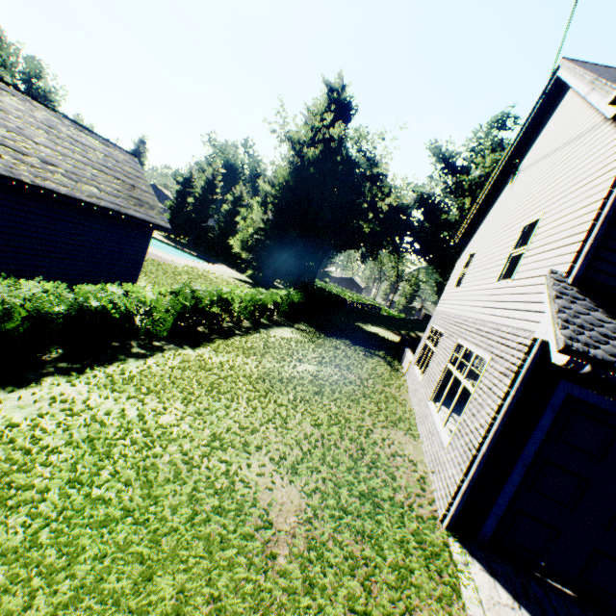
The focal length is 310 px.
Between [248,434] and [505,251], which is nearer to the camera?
[248,434]

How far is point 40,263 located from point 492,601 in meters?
12.6

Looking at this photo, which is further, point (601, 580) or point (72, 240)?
point (72, 240)

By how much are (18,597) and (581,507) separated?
7.13 meters

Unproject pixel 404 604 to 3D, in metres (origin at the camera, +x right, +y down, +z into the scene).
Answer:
(1.12, 3.45, 3.58)

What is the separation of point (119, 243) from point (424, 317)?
2742 inches

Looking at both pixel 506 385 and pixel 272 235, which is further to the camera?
pixel 272 235

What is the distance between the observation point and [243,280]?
34.9 meters

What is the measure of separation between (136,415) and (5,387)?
2.21 meters

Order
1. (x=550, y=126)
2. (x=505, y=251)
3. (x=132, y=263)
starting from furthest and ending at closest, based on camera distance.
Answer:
(x=132, y=263)
(x=550, y=126)
(x=505, y=251)

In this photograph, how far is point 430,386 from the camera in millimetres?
9492

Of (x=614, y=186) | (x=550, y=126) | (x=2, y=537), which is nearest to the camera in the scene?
(x=2, y=537)

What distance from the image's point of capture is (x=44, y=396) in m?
5.51

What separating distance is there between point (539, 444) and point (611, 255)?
3.03m

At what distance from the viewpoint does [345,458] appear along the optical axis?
602 cm

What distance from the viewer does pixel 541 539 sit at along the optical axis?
193 inches

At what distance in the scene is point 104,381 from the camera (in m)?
6.61

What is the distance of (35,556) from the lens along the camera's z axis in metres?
3.05

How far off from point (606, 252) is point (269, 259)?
31316 millimetres

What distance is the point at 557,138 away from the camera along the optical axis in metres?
7.76

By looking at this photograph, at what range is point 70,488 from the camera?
394 cm

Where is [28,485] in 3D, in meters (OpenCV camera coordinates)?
(-3.43, 2.18, 3.77)

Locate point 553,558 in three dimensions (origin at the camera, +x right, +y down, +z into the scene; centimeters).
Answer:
(388, 396, 486)
